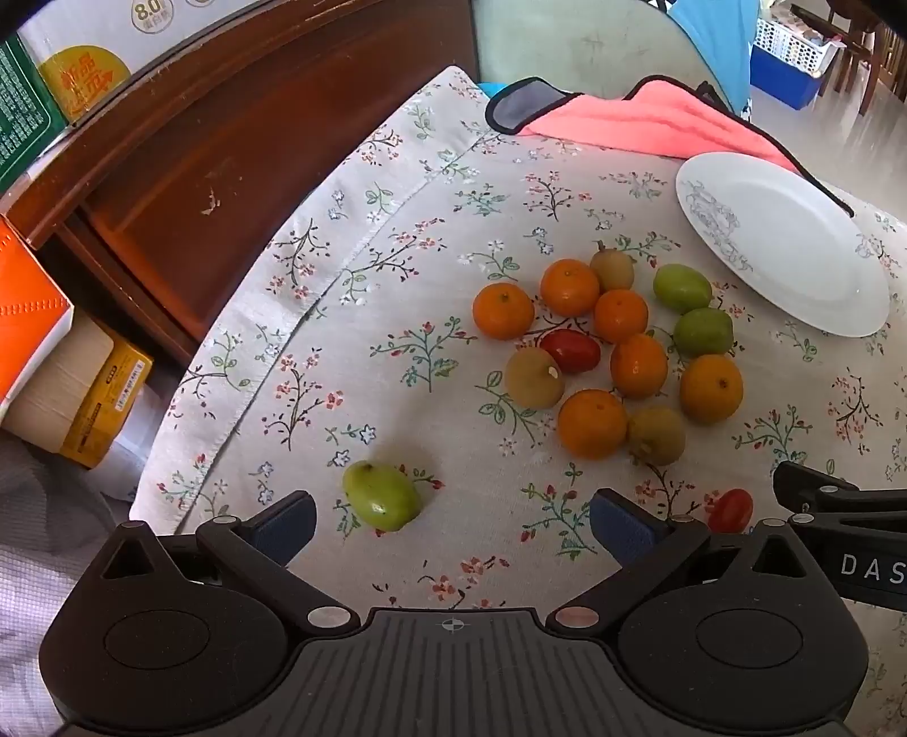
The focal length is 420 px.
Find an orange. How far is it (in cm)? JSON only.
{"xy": [590, 418], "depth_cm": 17.9}
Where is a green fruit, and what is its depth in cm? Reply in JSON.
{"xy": [382, 495], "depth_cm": 17.6}
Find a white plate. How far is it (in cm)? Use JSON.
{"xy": [776, 231], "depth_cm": 24.4}
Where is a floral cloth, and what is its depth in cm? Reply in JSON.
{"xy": [347, 349], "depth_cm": 24.2}
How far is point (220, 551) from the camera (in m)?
0.077
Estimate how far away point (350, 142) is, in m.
0.289
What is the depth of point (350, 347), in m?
0.243
